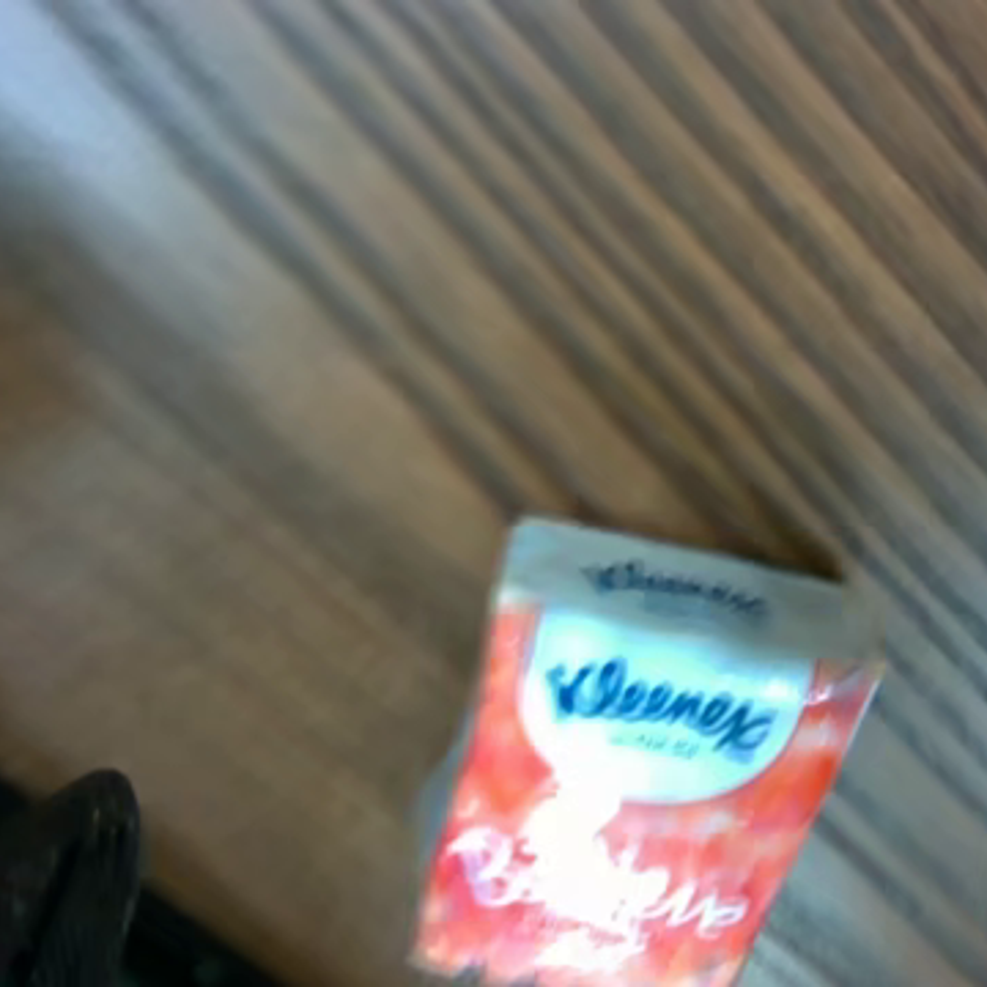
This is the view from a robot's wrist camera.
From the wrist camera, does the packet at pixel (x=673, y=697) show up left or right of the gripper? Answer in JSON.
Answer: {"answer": "right"}
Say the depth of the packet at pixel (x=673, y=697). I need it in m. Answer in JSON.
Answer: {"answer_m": 0.114}
